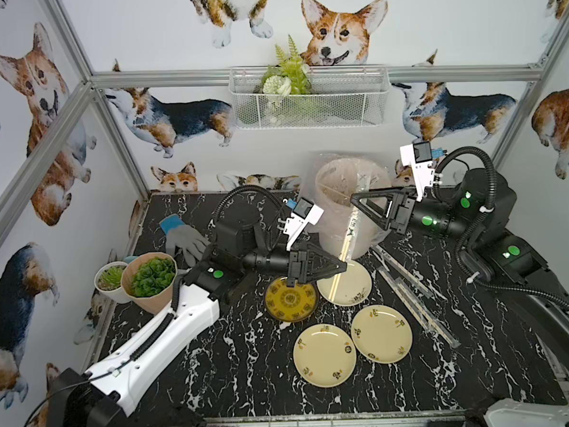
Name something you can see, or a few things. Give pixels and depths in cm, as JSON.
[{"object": "artificial fern with flower", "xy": [287, 90], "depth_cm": 83.0}, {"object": "white pot green plant", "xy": [108, 276], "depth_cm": 90.9}]
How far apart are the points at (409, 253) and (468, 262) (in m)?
0.574
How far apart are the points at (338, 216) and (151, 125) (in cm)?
64.5
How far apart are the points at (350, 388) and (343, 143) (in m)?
0.715
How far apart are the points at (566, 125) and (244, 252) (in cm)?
88.5
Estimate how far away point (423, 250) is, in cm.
108.2
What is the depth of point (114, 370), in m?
0.430
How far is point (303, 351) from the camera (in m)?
0.880
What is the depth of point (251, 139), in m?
1.142
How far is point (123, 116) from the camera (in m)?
1.044
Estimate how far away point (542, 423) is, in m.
0.532
